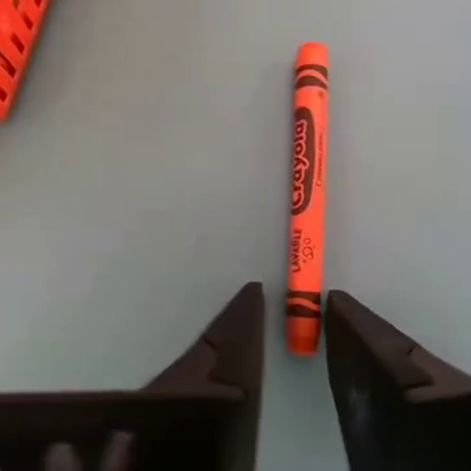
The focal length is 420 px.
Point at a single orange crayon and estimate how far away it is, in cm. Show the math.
Location: (304, 196)
Edge pixels: (302, 353), (312, 42)
Size in pixels = √((312 − 302)² + (353 − 42)²) = 311 px
Actual size ≈ 8.3 cm
Depth = focal length × actual size ÷ size in pixels = 420 × 8.3 ÷ 311 = 11.2 cm
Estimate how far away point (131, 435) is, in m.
0.037
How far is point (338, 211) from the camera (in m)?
0.115
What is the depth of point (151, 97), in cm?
11.9
